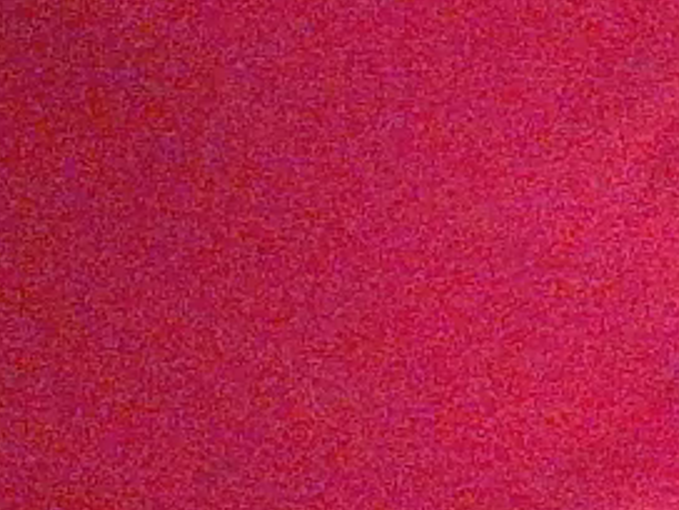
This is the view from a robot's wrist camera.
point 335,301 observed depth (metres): 0.148
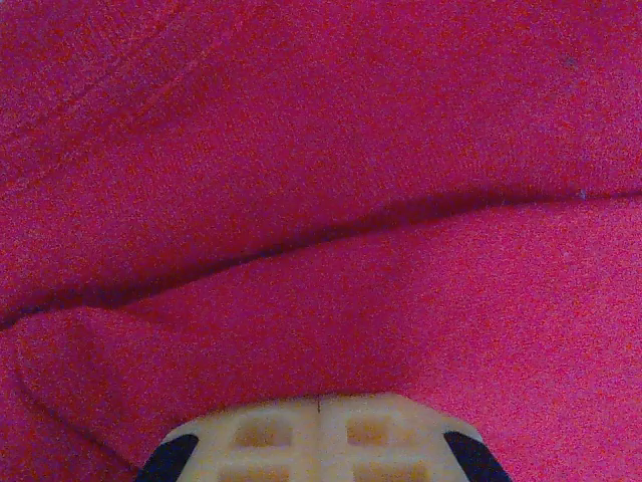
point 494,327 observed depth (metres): 0.078
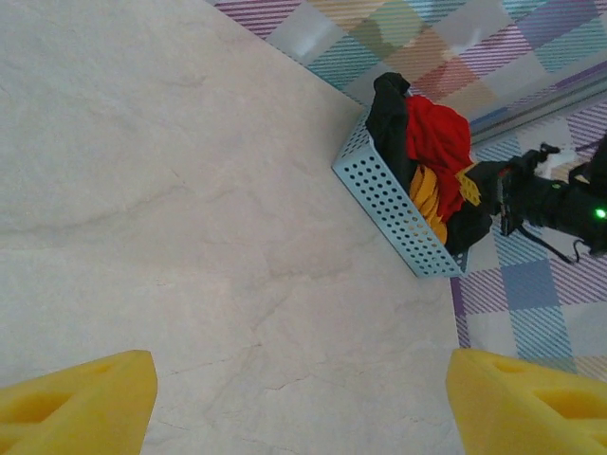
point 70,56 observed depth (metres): 0.339
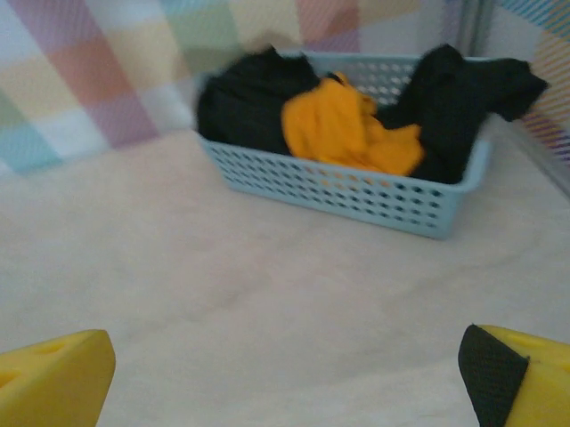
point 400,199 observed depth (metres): 0.324
